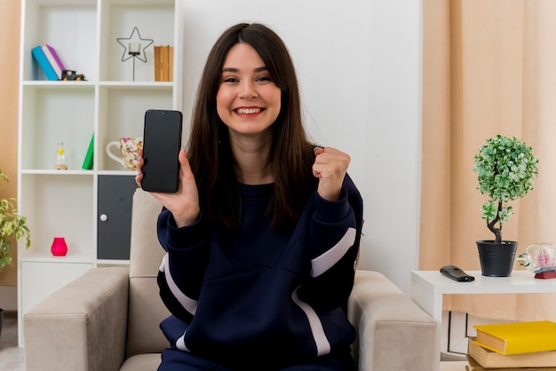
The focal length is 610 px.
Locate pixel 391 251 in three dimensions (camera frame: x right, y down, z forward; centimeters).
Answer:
(48, 28, 259)

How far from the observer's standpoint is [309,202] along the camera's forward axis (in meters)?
1.38

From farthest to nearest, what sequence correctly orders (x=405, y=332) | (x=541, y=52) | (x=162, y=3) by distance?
(x=162, y=3) → (x=541, y=52) → (x=405, y=332)

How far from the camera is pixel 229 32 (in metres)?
1.41

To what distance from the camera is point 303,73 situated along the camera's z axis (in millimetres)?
2680

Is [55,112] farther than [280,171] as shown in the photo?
Yes

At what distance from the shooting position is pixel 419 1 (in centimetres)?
248

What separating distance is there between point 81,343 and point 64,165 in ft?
5.08

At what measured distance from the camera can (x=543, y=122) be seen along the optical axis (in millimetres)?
2287

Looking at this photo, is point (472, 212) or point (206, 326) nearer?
point (206, 326)

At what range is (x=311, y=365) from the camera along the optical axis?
51.1 inches

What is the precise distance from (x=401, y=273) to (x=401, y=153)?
1.65 ft

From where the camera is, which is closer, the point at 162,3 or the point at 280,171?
the point at 280,171

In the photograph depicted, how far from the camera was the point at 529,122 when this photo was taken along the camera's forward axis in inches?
91.5

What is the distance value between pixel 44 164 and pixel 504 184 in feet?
6.91

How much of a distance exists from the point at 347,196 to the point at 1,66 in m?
2.15

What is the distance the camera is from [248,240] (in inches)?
54.6

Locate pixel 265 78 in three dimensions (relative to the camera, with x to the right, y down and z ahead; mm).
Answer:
(-29, -242, 1387)

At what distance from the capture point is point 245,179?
148 cm

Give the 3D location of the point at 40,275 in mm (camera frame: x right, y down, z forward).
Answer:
(-1001, 380, 2588)

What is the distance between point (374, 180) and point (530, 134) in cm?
65

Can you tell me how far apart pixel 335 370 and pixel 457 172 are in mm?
1361

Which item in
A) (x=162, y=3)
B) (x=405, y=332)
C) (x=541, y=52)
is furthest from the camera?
(x=162, y=3)
